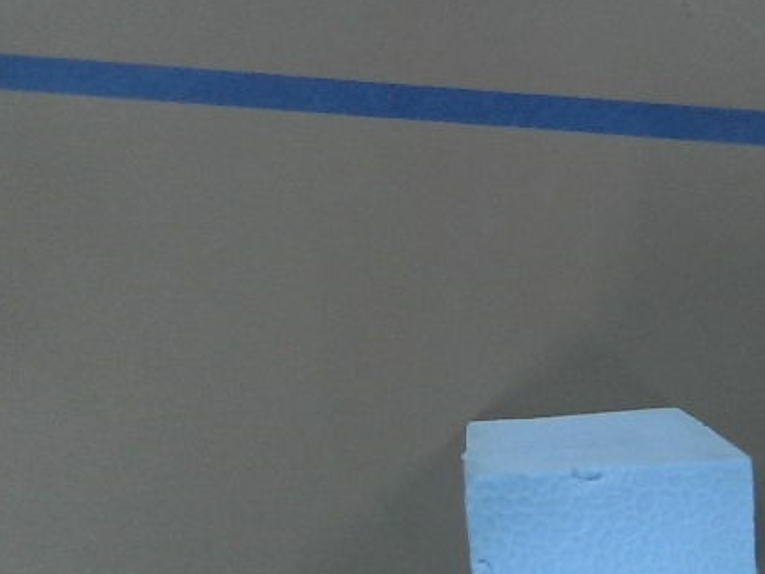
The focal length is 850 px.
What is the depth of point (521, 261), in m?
0.239
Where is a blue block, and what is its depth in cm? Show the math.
Pixel: (611, 522)
Edges: (470, 545), (752, 531)
Apparent span = sqrt((752 - 470)^2 + (545 - 531)^2) = 282 px
True span ≈ 5.8 cm
Depth = focal length * true span / apparent span = 850 * 5.8 / 282 = 17.5 cm
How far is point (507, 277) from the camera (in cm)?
23.9
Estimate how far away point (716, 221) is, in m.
0.240
